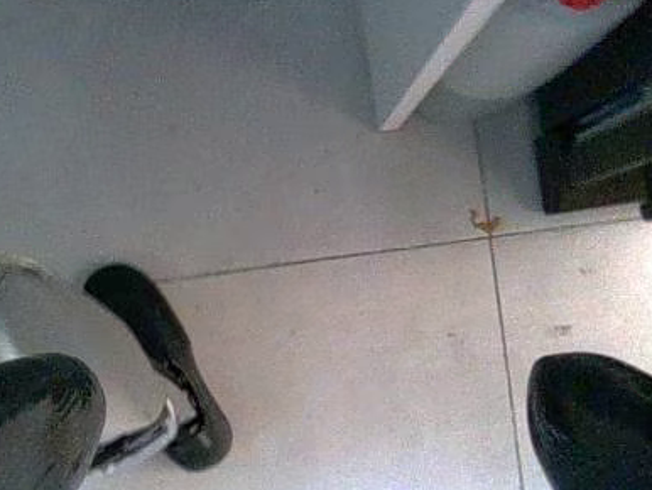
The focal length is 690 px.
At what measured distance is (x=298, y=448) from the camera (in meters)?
0.612

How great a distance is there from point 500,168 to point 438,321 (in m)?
0.150

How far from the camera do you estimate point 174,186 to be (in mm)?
617

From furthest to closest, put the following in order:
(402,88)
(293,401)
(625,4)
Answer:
(293,401)
(402,88)
(625,4)

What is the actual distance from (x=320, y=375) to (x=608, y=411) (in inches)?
21.41

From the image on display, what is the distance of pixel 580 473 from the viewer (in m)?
0.090

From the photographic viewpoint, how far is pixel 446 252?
629mm

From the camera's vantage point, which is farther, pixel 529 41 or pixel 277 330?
pixel 277 330

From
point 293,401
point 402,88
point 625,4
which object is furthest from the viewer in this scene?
point 293,401

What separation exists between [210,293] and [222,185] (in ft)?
0.324

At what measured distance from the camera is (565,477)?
94 millimetres

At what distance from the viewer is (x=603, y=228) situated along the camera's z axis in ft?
2.101

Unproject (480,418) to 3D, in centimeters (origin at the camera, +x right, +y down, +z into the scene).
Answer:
(14.0, 15.9, 62.3)

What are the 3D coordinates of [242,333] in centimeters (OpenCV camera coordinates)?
(-7.7, 8.2, 61.5)

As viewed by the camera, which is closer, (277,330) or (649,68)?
(649,68)

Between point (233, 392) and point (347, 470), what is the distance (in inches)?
4.95

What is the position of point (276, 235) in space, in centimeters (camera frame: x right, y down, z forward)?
(-4.6, -0.7, 62.0)

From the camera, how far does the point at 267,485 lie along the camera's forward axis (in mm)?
608

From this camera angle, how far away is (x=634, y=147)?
47.7 cm

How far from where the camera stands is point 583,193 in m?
0.569

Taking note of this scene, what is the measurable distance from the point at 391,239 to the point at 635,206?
0.223 metres

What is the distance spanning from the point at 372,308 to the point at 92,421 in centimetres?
52.9
